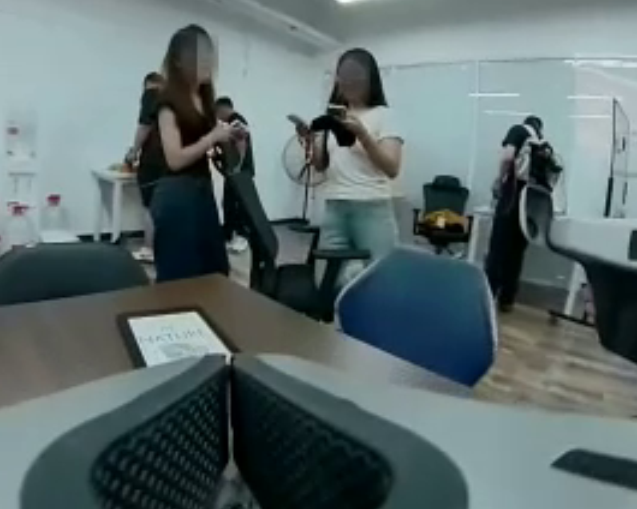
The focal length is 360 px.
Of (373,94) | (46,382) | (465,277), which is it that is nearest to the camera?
(46,382)

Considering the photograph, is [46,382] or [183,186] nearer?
[46,382]

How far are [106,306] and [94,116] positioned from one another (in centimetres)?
293.8

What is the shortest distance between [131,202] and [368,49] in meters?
3.623

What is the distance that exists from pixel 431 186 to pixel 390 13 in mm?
2367

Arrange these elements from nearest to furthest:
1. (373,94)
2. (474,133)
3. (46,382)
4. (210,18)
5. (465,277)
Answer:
(46,382) → (465,277) → (373,94) → (210,18) → (474,133)

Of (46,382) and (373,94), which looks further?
(373,94)

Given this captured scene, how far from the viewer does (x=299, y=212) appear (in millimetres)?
5258

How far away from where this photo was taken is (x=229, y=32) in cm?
356.5

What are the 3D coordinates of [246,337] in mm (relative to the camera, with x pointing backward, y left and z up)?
(-571, 109, -133)

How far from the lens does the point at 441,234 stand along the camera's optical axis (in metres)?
3.688

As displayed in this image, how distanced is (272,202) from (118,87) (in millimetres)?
2508

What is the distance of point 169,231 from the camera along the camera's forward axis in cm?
132.5

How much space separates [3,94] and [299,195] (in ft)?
12.788

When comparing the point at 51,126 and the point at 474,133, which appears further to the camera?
the point at 474,133

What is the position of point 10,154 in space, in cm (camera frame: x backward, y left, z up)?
(-214.9, 243.3, 72.3)

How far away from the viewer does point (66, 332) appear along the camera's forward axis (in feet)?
1.500

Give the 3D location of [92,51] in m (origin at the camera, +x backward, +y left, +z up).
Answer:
(-2.444, 1.945, 1.775)

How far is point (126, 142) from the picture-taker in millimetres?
2970

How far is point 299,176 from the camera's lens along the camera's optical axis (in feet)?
16.409

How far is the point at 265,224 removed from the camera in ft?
5.636

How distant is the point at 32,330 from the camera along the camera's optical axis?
1.423ft

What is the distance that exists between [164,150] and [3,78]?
2167 mm
